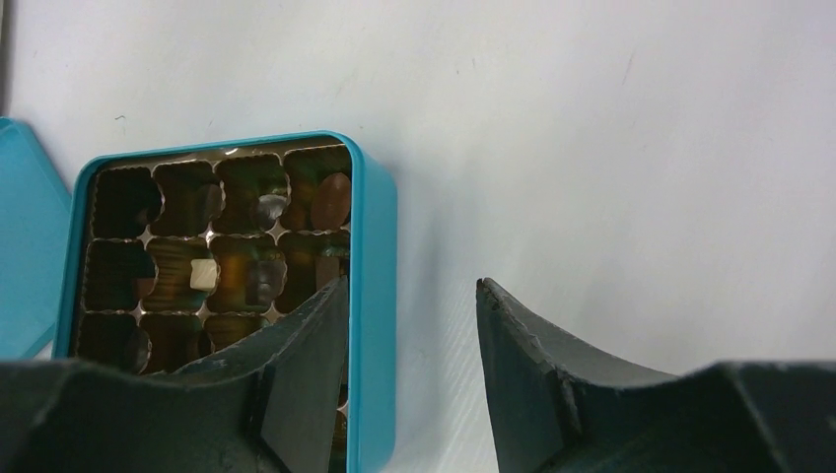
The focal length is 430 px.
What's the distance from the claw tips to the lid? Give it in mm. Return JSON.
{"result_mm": 362}

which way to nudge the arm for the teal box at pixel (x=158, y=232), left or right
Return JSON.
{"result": "left"}

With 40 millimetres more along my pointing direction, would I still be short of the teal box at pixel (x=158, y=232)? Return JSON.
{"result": true}

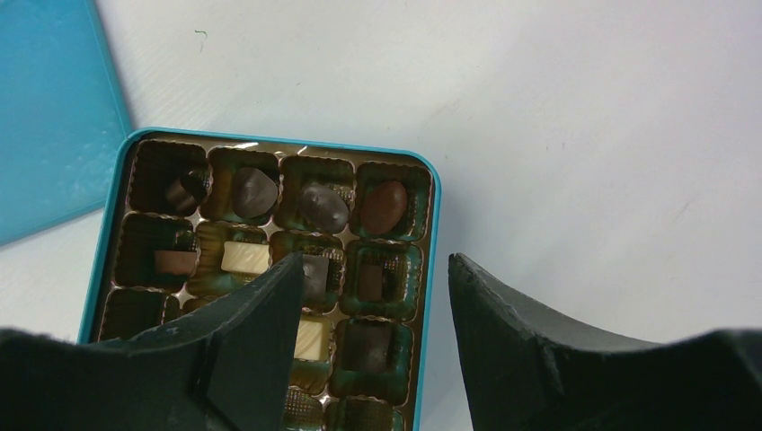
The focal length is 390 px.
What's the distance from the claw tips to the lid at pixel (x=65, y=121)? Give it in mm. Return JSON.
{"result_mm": 275}

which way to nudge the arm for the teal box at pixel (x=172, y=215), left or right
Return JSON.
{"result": "left"}

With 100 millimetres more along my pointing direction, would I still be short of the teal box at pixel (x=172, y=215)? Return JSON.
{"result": false}

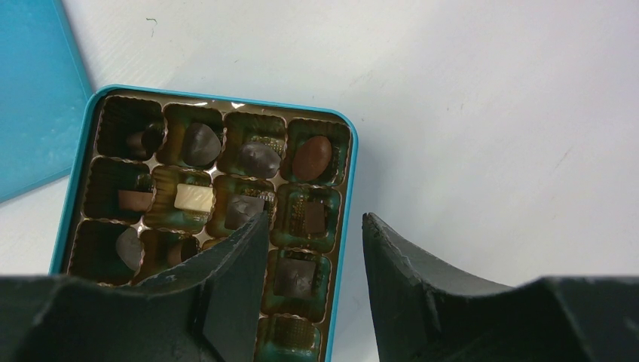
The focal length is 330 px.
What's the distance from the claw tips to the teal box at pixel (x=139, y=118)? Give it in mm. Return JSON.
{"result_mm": 168}

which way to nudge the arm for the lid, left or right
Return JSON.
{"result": "left"}

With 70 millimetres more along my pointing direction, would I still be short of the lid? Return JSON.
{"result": true}

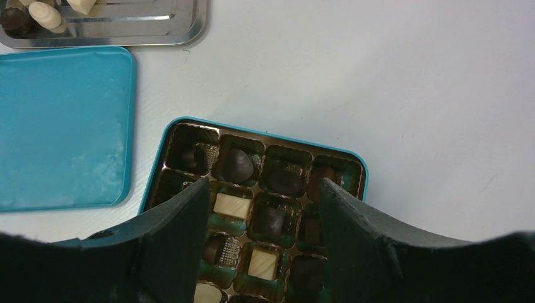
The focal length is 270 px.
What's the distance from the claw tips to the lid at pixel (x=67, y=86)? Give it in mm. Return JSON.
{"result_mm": 300}

